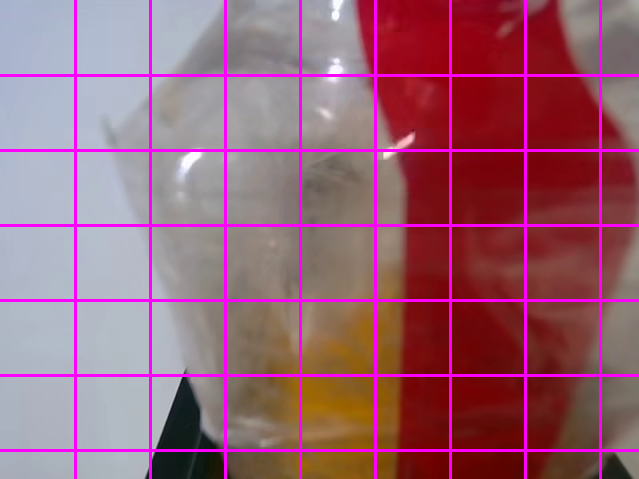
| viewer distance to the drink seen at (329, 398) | 7.9 cm |
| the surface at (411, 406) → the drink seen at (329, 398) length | 1.7 cm |
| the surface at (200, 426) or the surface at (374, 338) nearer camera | The surface at (200, 426) |
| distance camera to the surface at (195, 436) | 6.2 cm |
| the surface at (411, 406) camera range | 8.0 cm |
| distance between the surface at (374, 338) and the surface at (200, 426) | 6.0 cm |
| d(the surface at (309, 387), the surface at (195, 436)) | 2.7 cm |
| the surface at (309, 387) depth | 8.2 cm |
